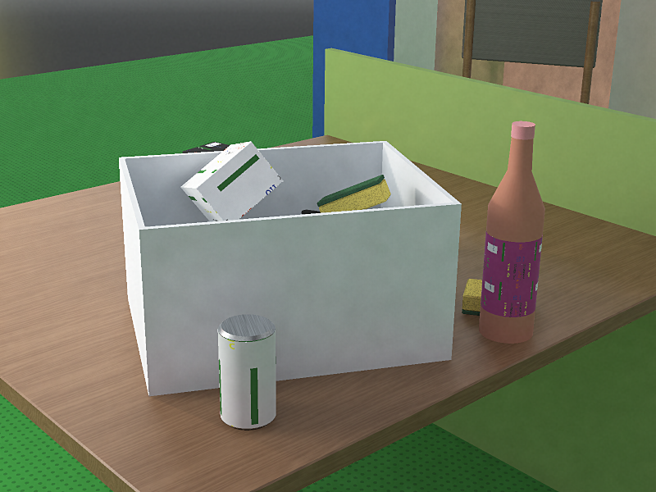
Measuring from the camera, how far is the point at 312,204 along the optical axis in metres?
1.534

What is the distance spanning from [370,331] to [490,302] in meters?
0.193

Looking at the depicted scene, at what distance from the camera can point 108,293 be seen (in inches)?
60.30

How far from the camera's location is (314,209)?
5.045 ft

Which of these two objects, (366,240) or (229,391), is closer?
(229,391)

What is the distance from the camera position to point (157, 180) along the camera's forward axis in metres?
1.456

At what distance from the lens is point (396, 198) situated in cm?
148.9

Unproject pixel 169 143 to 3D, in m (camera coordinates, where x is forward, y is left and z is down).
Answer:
(4.533, 0.711, -0.458)

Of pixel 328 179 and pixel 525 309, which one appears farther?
pixel 328 179

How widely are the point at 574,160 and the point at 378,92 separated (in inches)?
20.63

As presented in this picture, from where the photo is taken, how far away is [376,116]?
2.255 metres

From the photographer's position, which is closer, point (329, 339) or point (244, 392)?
point (244, 392)

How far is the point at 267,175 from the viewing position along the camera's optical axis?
4.337 ft

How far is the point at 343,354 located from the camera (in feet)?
4.270

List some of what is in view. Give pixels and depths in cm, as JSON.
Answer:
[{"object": "sponge", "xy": [357, 196], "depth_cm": 136.7}, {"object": "box", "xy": [232, 183], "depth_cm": 131.0}]

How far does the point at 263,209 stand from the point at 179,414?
0.407 metres

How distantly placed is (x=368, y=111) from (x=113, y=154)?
233.0cm

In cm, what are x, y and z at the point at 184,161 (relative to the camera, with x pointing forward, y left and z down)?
(145.7, 20.6, -12.2)
